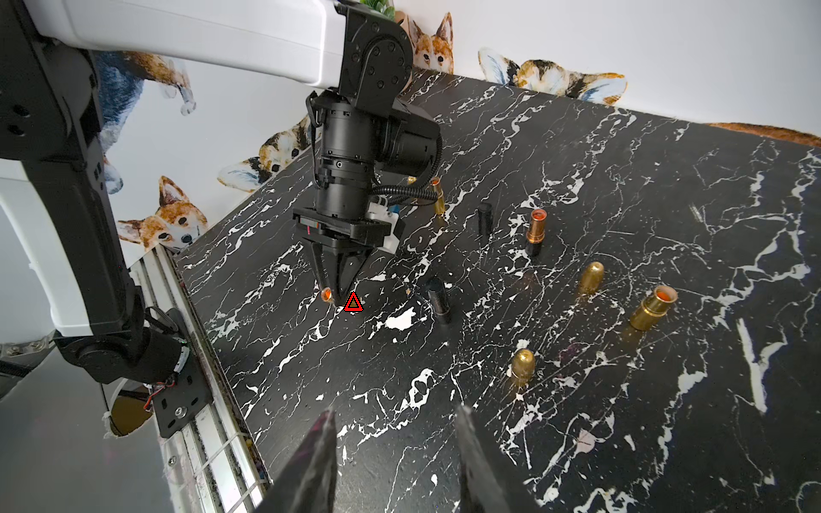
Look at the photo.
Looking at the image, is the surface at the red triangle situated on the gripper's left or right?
left
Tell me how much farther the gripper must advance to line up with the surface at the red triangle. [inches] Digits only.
9.0
